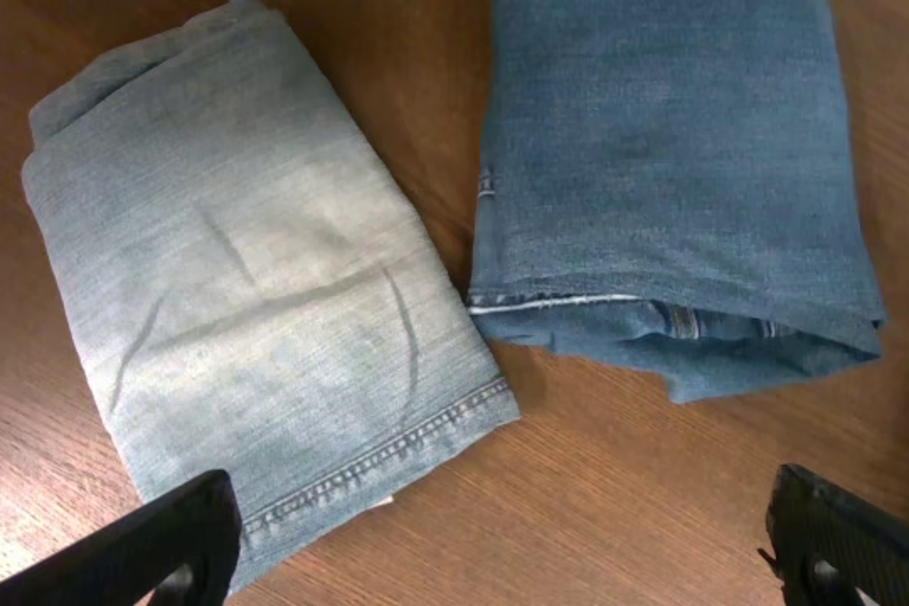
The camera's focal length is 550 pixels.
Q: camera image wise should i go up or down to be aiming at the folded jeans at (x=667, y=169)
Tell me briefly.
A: Looks like up.
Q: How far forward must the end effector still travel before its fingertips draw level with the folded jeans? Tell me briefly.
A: Around 18.1 cm to go.
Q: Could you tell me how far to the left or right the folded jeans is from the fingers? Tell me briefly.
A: Something like 7.3 cm right.
